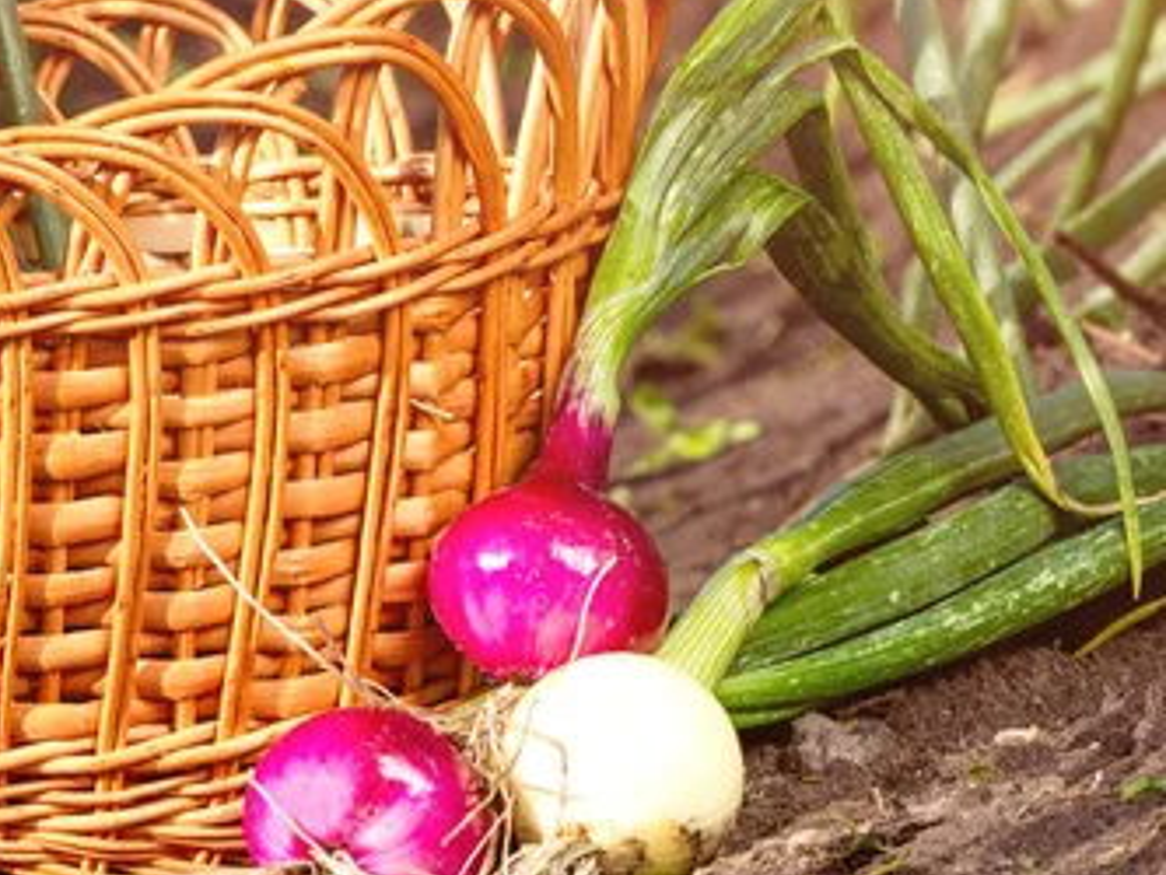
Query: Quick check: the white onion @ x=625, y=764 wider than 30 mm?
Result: yes
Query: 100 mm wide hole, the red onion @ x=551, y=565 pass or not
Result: yes
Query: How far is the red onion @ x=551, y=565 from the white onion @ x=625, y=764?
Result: Roughly 59 mm.
